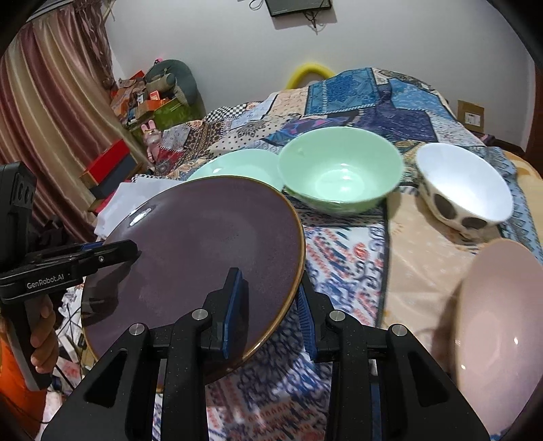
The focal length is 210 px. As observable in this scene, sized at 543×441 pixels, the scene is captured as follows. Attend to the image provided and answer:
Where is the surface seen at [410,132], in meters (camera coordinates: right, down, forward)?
(0.302, -0.192, 0.327)

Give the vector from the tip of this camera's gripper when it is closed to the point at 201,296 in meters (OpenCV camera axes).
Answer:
(-0.044, 0.011, 0.001)

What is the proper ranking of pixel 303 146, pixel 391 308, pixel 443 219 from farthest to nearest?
pixel 303 146, pixel 443 219, pixel 391 308

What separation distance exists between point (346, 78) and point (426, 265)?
2.234 ft

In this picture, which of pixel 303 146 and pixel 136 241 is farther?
pixel 303 146

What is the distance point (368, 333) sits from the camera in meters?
0.067

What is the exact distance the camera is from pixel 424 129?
1.050 feet

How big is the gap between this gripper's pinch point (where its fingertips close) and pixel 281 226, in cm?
3.8

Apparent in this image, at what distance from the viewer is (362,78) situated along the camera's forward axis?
0.506 meters

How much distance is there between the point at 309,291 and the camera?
95 millimetres

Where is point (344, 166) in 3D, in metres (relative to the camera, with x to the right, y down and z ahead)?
(0.107, -0.079, 0.260)

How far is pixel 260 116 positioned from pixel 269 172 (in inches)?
16.39

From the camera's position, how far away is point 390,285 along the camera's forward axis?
0.479ft

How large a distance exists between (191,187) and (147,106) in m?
1.422

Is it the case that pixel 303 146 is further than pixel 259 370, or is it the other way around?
pixel 303 146

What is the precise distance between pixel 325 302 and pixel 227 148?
53.9 centimetres

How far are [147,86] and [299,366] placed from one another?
1919mm

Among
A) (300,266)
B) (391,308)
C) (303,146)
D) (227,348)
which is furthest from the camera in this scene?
(303,146)

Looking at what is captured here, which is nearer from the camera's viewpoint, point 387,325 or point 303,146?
point 387,325

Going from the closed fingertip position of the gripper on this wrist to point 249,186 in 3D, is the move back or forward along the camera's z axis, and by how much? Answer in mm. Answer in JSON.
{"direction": "forward", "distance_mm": 39}

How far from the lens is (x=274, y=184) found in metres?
0.289

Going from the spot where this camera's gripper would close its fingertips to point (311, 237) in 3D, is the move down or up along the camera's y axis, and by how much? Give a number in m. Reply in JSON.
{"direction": "up", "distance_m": 0.025}

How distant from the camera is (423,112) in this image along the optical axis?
34.3 centimetres

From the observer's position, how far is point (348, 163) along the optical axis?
0.844ft

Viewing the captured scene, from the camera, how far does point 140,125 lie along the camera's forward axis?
1.252 metres

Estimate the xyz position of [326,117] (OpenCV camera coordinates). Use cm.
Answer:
(18.0, -31.6, 54.2)

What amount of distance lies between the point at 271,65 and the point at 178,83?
72.1 cm
